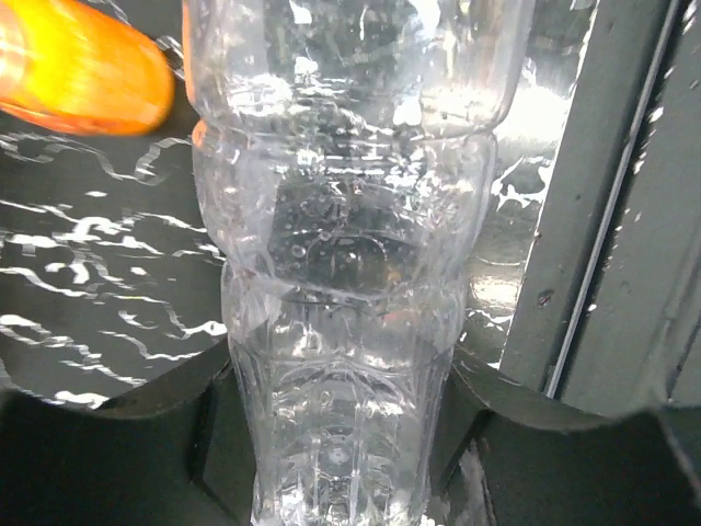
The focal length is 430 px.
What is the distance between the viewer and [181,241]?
0.29m

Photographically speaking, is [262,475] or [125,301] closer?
[262,475]

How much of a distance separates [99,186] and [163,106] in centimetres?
7.8

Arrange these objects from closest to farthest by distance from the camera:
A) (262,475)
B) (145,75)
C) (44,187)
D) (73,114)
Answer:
1. (262,475)
2. (73,114)
3. (145,75)
4. (44,187)

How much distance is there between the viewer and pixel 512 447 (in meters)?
0.06

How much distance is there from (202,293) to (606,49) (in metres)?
0.29

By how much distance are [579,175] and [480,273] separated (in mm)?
80

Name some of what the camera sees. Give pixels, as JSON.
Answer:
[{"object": "bottle", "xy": [341, 275]}]

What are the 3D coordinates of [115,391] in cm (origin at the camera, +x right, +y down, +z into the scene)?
(-18.7, 9.9, 33.4)

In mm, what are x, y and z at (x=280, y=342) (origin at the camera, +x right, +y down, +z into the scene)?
(-14, 15, 86)

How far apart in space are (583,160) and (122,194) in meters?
0.29

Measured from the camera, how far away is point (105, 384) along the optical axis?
13.17 inches

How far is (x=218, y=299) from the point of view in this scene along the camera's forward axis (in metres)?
0.30

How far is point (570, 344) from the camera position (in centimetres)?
27.3

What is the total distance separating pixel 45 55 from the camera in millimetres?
184

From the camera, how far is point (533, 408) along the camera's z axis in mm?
73

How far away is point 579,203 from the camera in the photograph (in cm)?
24.9

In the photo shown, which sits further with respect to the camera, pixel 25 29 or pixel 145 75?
pixel 145 75
